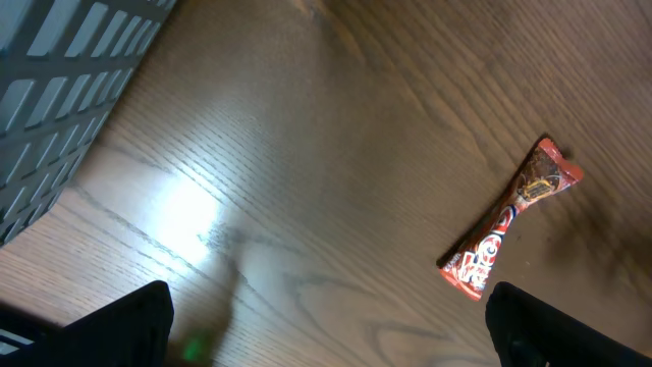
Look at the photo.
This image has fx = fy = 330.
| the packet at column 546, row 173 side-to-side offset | 0.219 meters to the right |
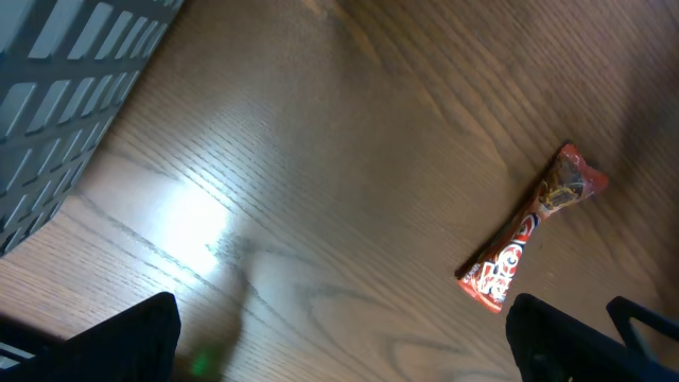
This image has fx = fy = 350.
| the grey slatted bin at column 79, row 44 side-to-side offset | 0.115 meters to the left |
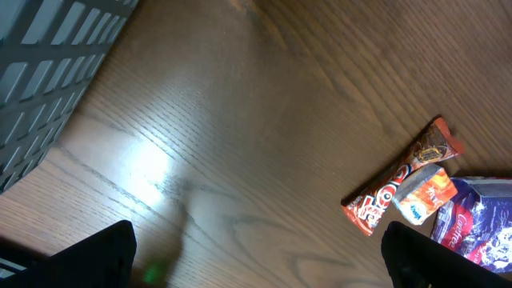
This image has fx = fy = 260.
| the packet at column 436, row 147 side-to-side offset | 0.223 meters to the right |
